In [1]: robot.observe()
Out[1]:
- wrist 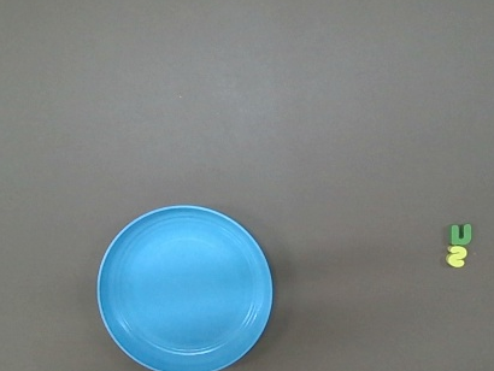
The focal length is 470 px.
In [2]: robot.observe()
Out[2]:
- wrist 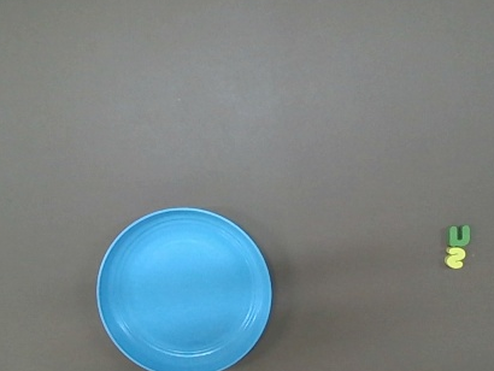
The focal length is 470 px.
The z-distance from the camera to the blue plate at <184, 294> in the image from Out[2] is five hundred thirty-seven millimetres.
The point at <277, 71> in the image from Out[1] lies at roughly five hundred thirty-six millimetres from the camera.
